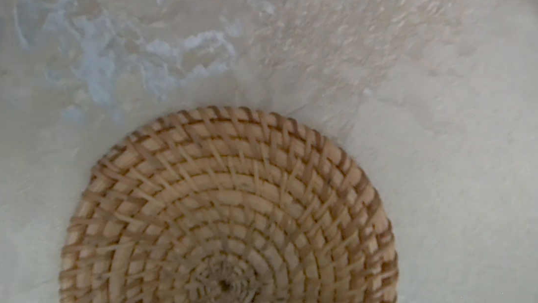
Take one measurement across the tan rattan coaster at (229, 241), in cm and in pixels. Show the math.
Physical size ≈ 10.9 cm
Edge pixels: (59, 277), (398, 277)
Apparent size = 398 − 59 = 339 px
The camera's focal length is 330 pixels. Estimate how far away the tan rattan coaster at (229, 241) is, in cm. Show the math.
Distance = focal length × physical size ÷ apparent size = 330 × 10.9 ÷ 339 = 10.6 cm
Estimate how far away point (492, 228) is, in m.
0.112
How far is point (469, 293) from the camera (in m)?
0.114
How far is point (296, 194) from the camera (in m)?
0.106
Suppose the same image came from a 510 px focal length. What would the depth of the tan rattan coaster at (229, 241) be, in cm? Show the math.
Distance = focal length × physical size ÷ apparent size = 510 × 10.9 ÷ 339 = 16.4 cm
